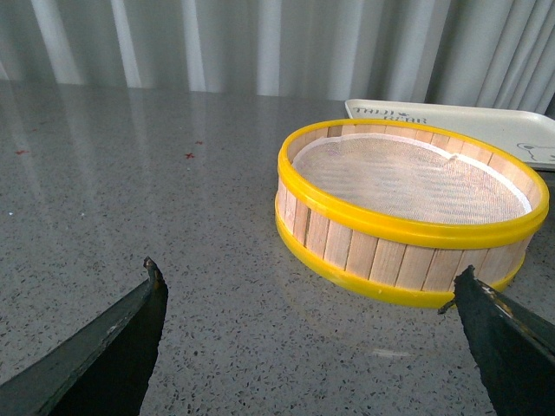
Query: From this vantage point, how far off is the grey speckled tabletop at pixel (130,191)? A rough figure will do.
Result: Judging by eye, the grey speckled tabletop at pixel (130,191) is 14 inches from the camera.
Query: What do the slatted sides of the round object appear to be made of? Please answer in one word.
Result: Wood
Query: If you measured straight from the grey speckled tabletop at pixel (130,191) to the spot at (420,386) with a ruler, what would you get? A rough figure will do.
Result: The grey speckled tabletop at pixel (130,191) and the spot at (420,386) are 12 inches apart.
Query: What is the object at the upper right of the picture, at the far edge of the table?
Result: It appears to be a shallow white tray with some dark markings.
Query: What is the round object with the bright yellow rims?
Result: It appears to be a shallow round container, resembling a drum or tub, with slatted sides.
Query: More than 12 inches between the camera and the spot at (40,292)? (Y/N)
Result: N
